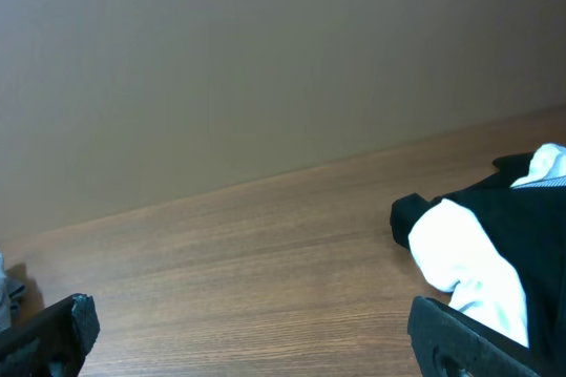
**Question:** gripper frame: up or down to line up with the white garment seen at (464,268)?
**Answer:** Down

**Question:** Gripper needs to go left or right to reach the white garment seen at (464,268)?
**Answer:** Right

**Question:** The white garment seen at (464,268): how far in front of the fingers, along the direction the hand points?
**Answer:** 0.159m

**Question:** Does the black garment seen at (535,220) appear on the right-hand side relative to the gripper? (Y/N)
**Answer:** Y

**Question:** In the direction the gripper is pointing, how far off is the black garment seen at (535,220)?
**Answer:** 0.208m

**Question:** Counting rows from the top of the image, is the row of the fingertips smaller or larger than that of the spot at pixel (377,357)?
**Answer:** Smaller

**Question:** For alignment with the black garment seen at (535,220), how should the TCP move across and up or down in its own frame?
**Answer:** 0.266m to the right, then 0.091m down

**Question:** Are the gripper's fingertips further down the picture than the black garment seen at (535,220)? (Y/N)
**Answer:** Y

